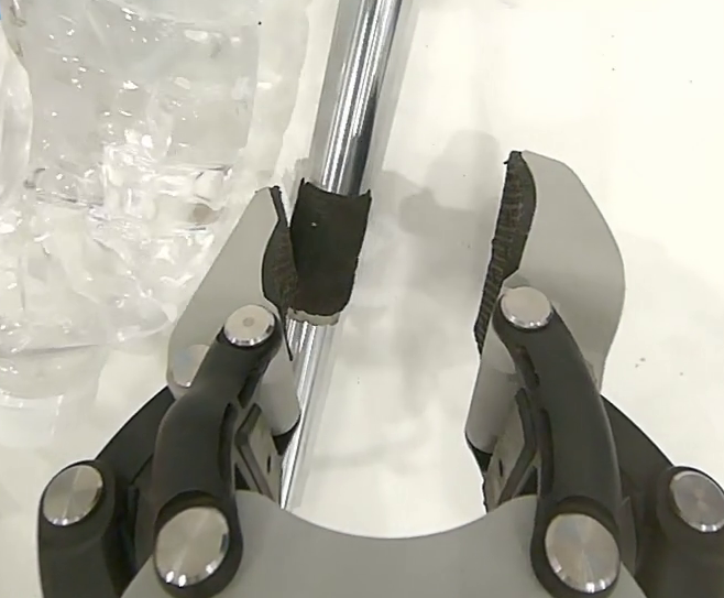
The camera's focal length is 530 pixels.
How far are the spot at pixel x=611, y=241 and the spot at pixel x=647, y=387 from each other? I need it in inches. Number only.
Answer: 3.2
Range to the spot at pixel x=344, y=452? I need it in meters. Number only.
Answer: 0.183
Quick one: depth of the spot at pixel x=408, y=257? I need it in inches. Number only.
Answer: 5.8
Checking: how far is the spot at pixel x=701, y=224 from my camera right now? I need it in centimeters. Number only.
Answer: 12.9
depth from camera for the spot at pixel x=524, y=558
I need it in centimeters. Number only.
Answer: 6.5
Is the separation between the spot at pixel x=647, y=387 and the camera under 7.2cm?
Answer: No.
